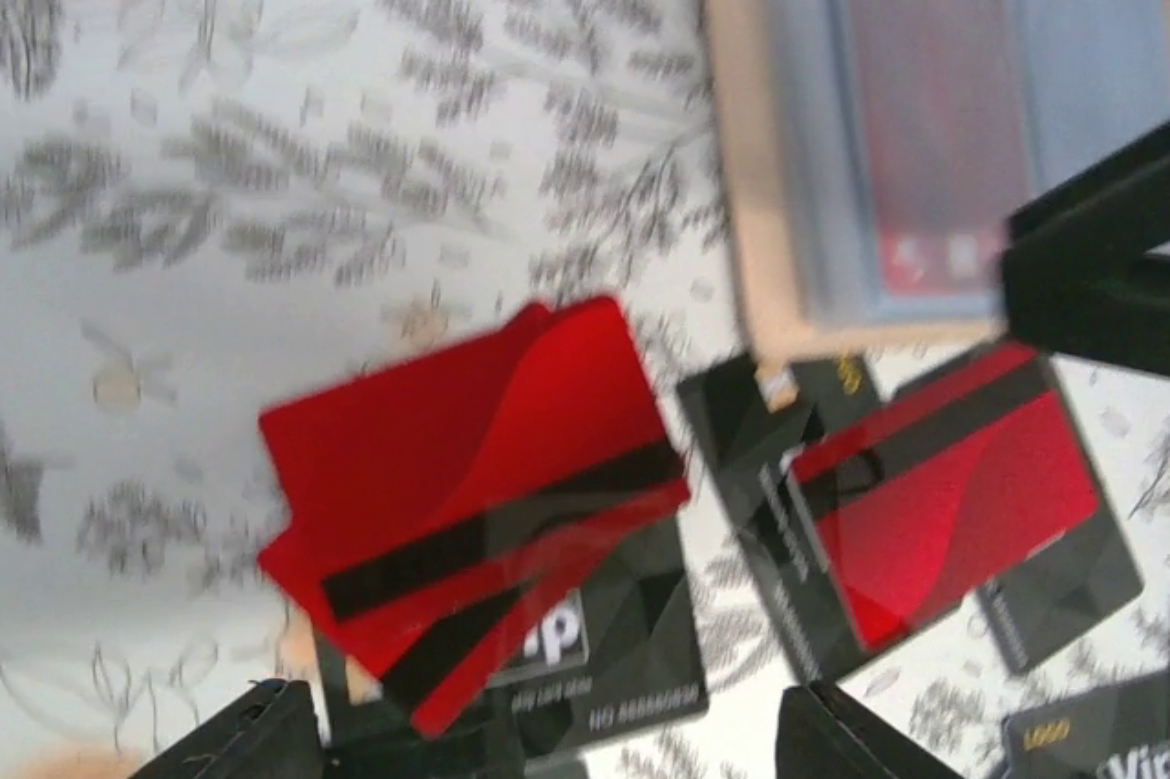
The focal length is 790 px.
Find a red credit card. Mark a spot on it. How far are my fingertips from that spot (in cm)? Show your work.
Where the fingertips would meet: at (552, 722), depth ≈ 9.5 cm
Red credit card: at (946, 485), depth ≈ 20.8 cm
Ahead = object depth - fingertip depth = 20.8 - 9.5 = 11.3 cm
Right of the fingertips ≈ 10.6 cm
Down from the fingertips ≈ -2.2 cm
Total distance = √(ahead² + right² + down²) = √(11.3² + 10.6² + (-2.2)²) = 15.6 cm
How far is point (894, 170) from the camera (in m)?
0.192
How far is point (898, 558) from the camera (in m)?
0.203
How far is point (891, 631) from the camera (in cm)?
20.1
